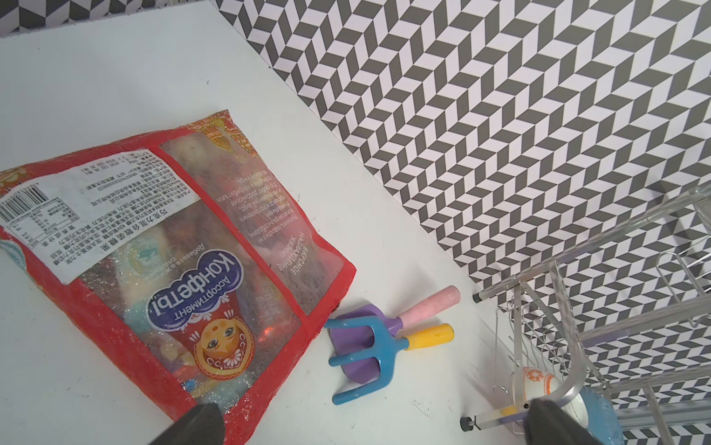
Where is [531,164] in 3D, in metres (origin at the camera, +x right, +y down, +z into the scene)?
(0.272, -0.084, 0.490)

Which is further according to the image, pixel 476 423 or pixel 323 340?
pixel 476 423

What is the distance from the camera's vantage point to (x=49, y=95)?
27.9cm

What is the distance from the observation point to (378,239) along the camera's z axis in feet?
1.62

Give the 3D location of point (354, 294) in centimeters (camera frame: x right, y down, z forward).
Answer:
(0.0, 8.9, 40.7)

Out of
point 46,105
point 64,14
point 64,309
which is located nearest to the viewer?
point 64,309

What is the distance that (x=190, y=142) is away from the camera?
0.999ft

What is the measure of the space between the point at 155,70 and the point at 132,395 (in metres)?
0.33

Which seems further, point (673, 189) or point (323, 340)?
point (673, 189)

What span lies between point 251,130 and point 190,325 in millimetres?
271

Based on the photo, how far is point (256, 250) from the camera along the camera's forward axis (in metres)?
0.29

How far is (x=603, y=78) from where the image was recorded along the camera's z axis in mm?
406

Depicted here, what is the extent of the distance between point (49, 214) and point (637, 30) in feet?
1.93

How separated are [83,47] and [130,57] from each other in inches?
1.58

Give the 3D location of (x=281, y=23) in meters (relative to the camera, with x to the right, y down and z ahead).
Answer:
(-0.110, -0.278, 0.480)

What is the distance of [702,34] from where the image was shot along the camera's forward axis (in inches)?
14.00

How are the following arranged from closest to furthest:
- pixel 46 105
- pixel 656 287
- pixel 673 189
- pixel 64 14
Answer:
pixel 46 105, pixel 64 14, pixel 673 189, pixel 656 287

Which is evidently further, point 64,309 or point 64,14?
point 64,14

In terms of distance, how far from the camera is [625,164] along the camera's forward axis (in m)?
0.45

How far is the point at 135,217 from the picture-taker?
0.23m

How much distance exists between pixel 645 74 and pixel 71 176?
59.7 centimetres

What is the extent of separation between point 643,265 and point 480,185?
0.998 feet

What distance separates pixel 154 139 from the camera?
28.2cm
